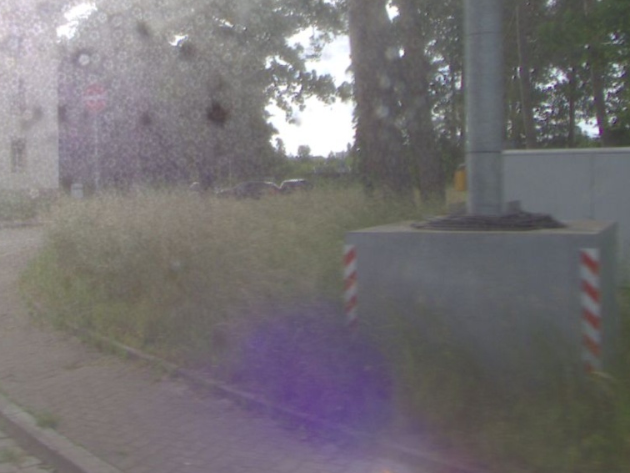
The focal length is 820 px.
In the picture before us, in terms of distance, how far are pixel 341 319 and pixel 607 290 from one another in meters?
1.42

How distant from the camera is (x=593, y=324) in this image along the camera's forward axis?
471cm

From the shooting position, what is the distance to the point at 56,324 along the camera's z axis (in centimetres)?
811

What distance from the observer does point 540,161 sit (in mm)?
7500

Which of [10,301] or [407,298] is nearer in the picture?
[407,298]

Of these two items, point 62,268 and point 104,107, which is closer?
point 62,268

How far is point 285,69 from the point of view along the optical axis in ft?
71.7

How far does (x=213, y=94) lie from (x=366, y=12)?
1003 centimetres

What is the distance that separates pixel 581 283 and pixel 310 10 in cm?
1727

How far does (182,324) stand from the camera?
6.75m

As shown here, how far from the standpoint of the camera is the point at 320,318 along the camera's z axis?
203 inches

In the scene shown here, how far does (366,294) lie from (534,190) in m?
3.15

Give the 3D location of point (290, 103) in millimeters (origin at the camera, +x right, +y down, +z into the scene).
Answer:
(-681, -3326, 21570)

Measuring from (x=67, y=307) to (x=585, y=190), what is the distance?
494 cm

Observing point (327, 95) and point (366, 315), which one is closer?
point (366, 315)

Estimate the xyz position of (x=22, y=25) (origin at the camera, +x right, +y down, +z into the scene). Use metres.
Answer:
(-18.49, -12.87, 49.20)

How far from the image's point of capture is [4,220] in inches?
1144

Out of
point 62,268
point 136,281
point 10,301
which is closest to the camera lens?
point 136,281

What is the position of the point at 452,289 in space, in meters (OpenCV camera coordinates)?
(0.76, 0.29, 5.02)

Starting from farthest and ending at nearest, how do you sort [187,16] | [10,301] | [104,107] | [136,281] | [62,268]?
[187,16] → [104,107] → [62,268] → [10,301] → [136,281]

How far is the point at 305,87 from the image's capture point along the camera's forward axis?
70.9 ft

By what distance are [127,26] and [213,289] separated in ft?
43.1

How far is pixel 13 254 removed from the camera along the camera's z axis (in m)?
16.1
